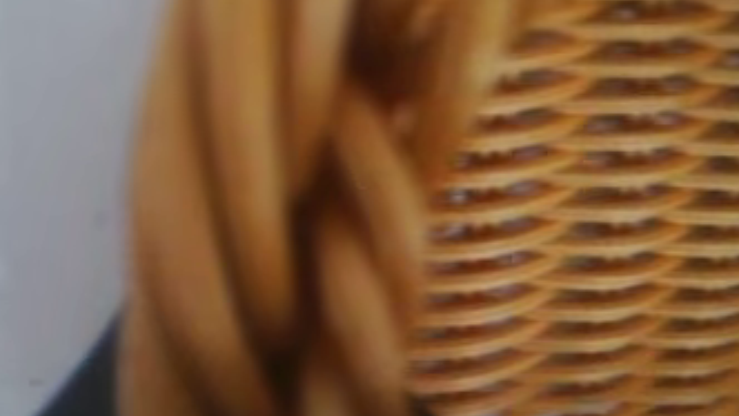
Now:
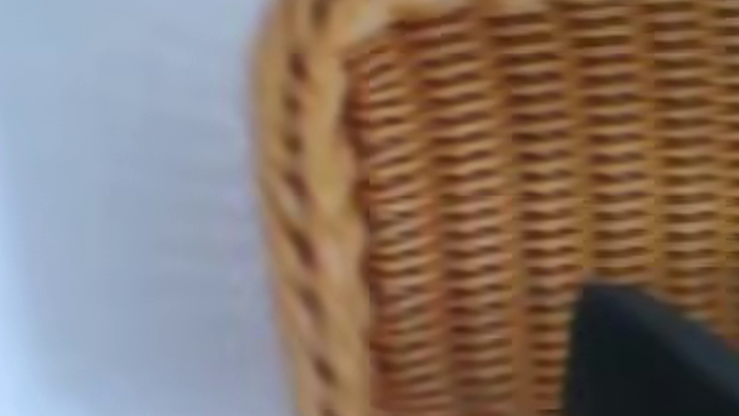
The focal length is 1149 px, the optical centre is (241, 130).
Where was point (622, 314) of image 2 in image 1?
on the gripper
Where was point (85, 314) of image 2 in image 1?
out of view
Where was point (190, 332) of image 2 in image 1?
out of view
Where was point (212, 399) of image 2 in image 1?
out of view
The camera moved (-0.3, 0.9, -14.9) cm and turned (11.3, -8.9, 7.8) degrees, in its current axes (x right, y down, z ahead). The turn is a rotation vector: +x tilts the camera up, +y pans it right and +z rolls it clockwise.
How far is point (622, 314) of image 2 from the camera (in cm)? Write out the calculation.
In image 1: it moves with the camera, so can't triangulate
Depth ≈ 11.0 cm
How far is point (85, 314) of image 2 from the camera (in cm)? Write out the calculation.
In image 1: out of view, so can't triangulate
Depth ≈ 30.9 cm
